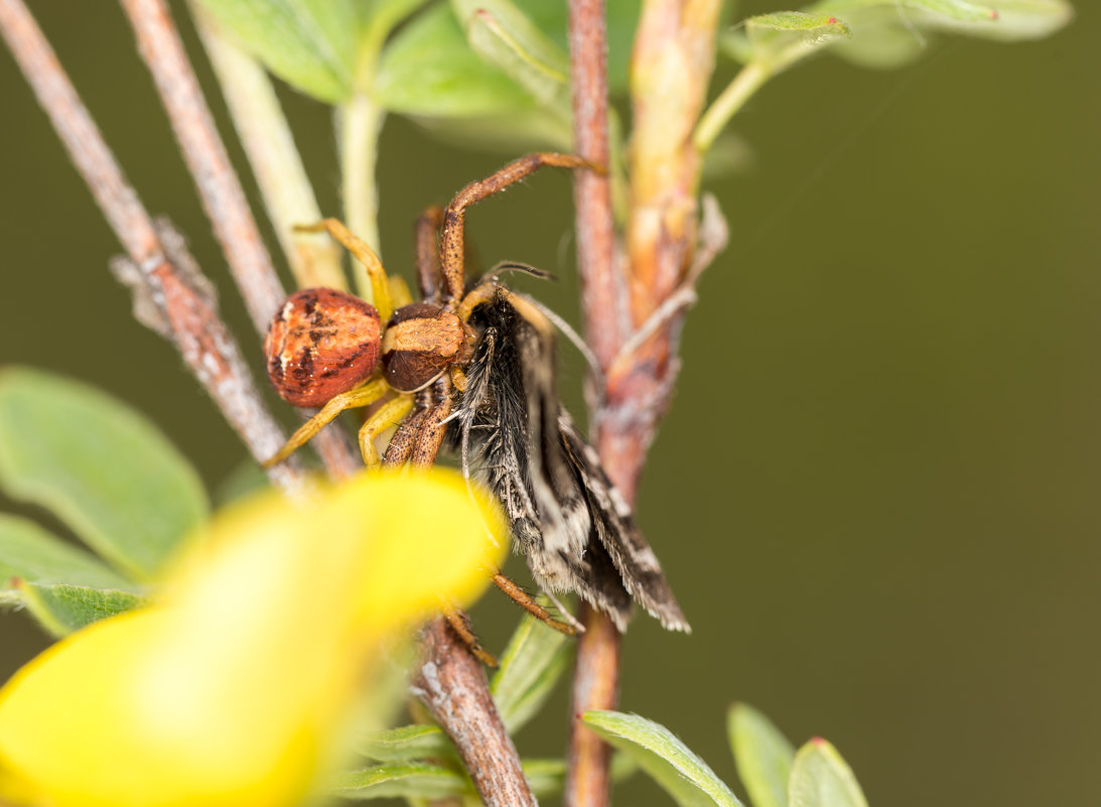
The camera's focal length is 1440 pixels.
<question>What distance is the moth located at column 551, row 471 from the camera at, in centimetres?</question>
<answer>approx. 5.0 cm</answer>
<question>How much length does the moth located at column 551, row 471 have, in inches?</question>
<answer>approx. 0.5 in</answer>
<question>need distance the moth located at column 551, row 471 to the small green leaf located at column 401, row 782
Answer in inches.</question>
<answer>approx. 0.5 in</answer>
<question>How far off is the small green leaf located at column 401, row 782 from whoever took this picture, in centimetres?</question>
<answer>approx. 4.8 cm</answer>
